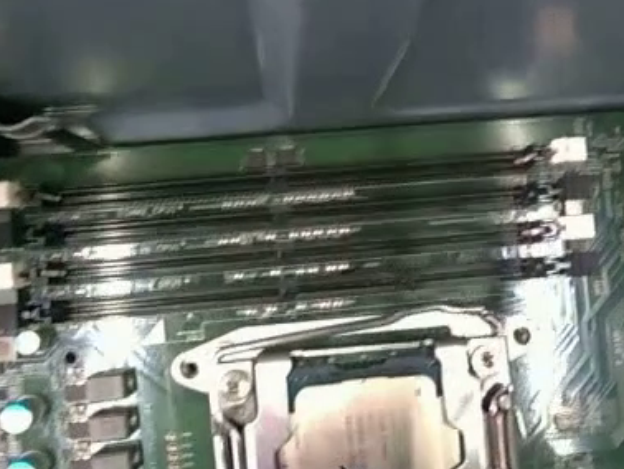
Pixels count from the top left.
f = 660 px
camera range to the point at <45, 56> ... 0.127 meters
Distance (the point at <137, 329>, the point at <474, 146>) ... 0.108 meters
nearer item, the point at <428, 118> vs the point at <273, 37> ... the point at <273, 37>
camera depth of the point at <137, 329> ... 0.183 meters
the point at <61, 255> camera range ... 0.180 meters
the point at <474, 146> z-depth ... 0.187 meters
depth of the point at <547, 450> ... 0.185 meters
